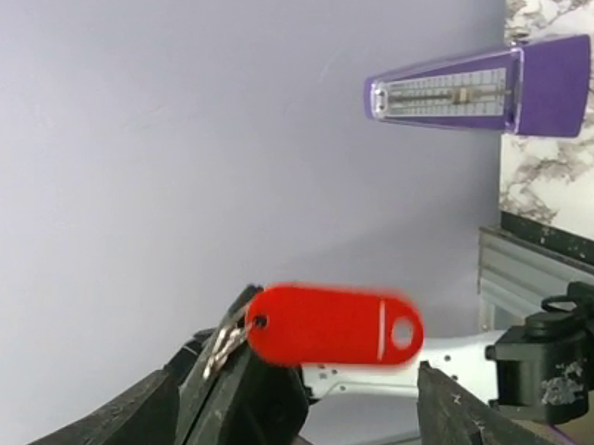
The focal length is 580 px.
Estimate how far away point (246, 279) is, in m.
0.71
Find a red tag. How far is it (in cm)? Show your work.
Position in the image: (302, 326)
Edges: (335, 289), (335, 363)
Apparent size = 363 - 289 = 74 px
True size ~ 2.1 cm
Depth = focal length * true size / apparent size = 580 * 2.1 / 74 = 16.5 cm
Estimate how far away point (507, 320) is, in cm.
75.3
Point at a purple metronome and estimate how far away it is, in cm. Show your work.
Position in the image: (528, 87)
Edges: (364, 86), (588, 86)
Apparent size = 588 - 364 = 224 px
True size ~ 21.0 cm
Depth = focal length * true size / apparent size = 580 * 21.0 / 224 = 54.4 cm
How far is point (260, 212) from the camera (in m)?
0.69
